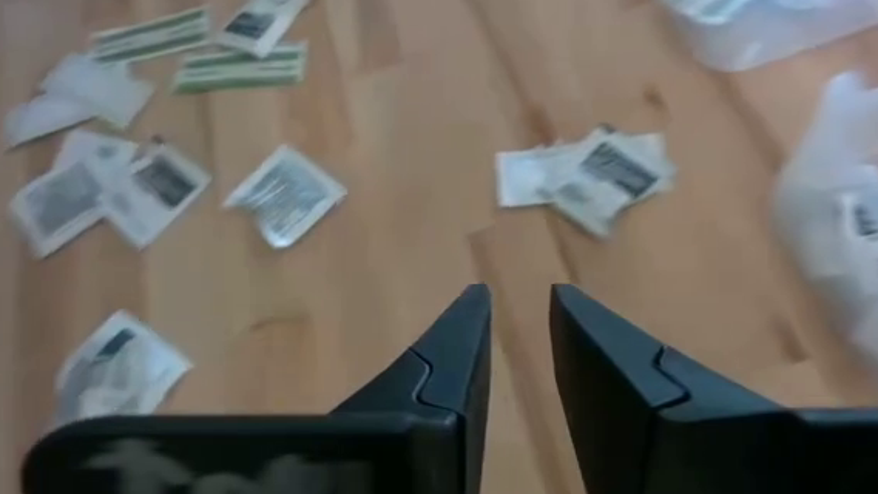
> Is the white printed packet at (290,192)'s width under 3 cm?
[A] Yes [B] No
[B]
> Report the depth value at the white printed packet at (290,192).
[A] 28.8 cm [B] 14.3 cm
[A]
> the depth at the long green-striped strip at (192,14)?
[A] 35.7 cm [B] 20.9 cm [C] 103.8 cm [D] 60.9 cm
[A]
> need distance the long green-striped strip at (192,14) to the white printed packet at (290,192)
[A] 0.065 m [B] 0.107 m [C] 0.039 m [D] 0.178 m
[D]
